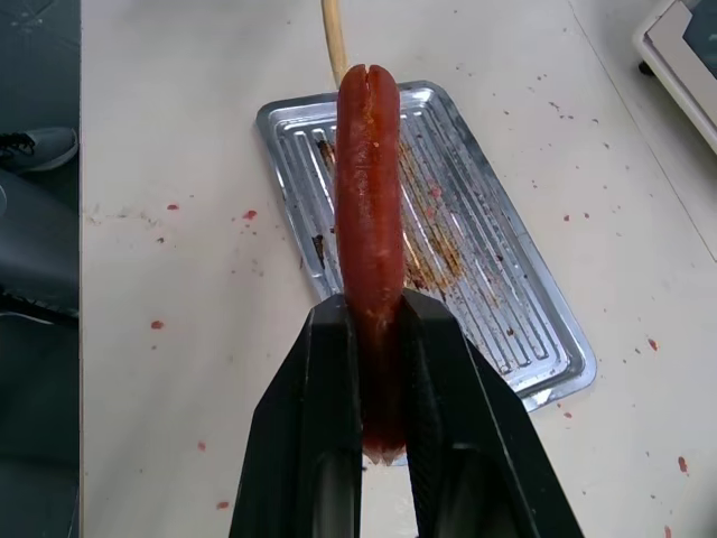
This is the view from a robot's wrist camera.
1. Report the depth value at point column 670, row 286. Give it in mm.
292 mm
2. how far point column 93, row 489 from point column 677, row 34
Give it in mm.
472 mm
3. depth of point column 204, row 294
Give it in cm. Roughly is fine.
24 cm
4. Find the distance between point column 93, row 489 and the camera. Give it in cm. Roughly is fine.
19 cm
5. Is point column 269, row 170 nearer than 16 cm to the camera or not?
No
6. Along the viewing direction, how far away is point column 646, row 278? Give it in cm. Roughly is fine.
29 cm
